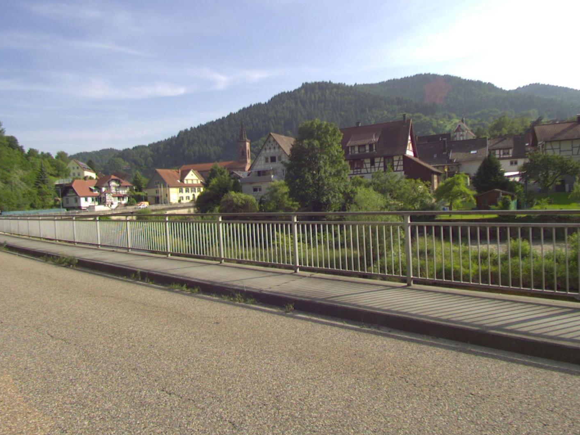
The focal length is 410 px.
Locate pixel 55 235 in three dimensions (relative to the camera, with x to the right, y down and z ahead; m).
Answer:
(-10.43, 0.80, 17.79)

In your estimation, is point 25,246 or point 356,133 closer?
point 25,246

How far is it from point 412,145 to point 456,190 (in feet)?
96.2

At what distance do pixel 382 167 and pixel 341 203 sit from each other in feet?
72.5

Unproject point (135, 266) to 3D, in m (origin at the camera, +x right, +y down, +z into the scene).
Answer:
(-4.02, 1.23, 10.48)

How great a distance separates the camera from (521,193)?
168 feet

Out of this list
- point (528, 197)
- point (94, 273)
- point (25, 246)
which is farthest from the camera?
point (528, 197)

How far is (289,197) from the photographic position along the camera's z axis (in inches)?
1915

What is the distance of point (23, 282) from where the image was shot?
951 cm

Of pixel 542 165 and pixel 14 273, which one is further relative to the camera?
pixel 542 165

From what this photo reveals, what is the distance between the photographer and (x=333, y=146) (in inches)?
1878

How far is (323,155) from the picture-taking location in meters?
47.9

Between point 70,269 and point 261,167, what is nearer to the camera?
point 70,269

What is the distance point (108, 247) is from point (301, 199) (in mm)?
35420

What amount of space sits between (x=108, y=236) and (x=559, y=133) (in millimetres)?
69993

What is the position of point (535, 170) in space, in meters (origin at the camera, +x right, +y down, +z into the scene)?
(31.77, -5.94, 54.09)

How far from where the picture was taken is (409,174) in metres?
64.5

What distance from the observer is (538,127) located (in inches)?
2630

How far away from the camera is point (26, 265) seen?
12.8 m

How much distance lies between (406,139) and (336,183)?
23.8 metres

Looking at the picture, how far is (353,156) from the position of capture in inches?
2697

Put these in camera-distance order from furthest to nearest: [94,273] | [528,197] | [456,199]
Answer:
1. [528,197]
2. [456,199]
3. [94,273]

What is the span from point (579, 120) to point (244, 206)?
5306cm
